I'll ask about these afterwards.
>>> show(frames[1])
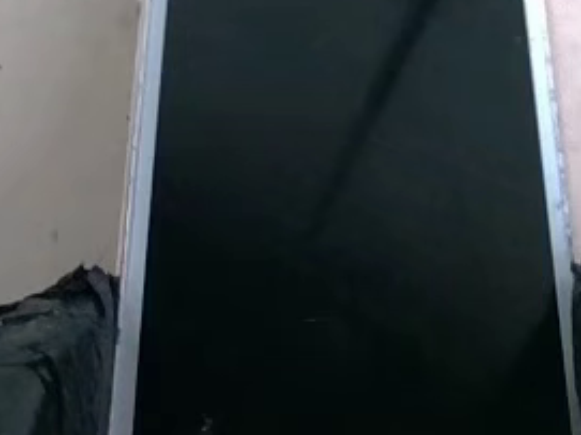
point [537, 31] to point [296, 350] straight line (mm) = 60
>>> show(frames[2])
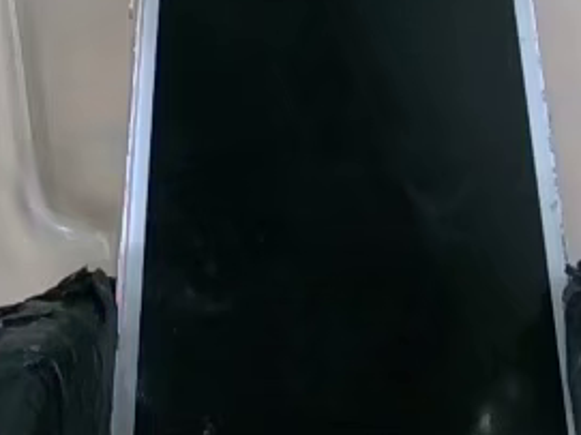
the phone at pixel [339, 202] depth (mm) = 107
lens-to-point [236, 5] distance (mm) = 117
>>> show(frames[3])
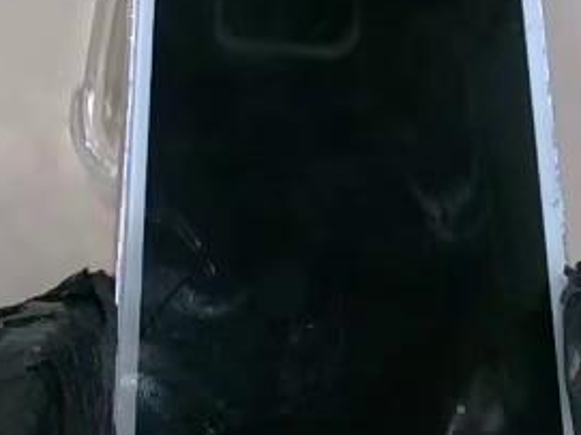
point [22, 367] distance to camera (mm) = 72
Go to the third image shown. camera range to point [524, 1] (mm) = 119
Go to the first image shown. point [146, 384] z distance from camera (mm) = 94
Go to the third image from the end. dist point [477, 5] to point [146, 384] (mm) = 71
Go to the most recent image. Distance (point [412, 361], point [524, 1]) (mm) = 53
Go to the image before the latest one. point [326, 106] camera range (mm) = 112
